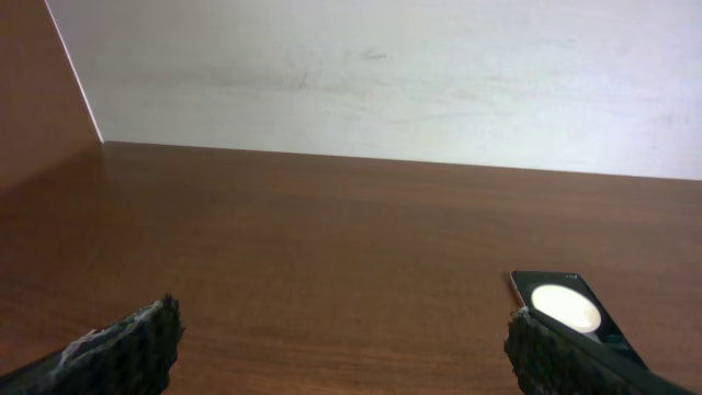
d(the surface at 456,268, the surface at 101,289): 35.7 cm
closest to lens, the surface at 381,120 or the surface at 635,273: the surface at 635,273
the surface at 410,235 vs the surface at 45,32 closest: the surface at 410,235
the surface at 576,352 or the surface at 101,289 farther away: the surface at 101,289
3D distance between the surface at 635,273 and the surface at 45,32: 90.8 cm
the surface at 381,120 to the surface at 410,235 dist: 24.4 cm
